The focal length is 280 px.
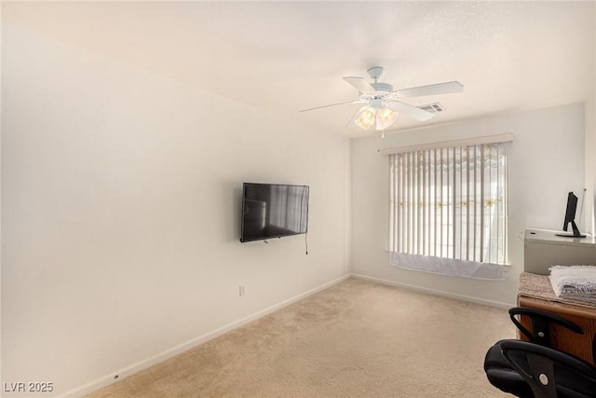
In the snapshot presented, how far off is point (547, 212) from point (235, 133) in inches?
148

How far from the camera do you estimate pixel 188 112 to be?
2.68 metres

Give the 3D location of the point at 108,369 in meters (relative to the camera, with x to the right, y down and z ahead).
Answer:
(-1.45, 1.30, 2.16)

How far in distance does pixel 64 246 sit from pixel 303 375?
2016 millimetres

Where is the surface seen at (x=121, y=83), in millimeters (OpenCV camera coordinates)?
(-1405, -919, 2248)

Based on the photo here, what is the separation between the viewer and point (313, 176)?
4.21 m

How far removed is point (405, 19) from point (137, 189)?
7.53 ft

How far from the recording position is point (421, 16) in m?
1.65

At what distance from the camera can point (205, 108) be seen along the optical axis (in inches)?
111

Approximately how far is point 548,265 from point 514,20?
5.76ft

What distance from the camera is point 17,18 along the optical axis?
1714 millimetres

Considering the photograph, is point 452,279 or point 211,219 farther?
point 452,279

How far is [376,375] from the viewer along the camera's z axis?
2268 millimetres

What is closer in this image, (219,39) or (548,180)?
(219,39)

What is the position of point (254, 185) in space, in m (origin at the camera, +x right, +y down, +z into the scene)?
(-0.47, -0.15, 3.05)

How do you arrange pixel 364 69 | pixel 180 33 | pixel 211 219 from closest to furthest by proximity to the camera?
pixel 180 33
pixel 364 69
pixel 211 219

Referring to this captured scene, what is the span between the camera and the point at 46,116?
6.22ft

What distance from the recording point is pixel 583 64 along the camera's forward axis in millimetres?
2262

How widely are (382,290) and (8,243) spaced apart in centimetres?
416

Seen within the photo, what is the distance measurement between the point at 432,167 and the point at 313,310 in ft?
8.58

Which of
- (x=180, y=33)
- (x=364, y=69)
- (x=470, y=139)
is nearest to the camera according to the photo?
(x=180, y=33)

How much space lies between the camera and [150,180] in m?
2.41

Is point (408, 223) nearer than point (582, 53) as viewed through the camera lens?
No
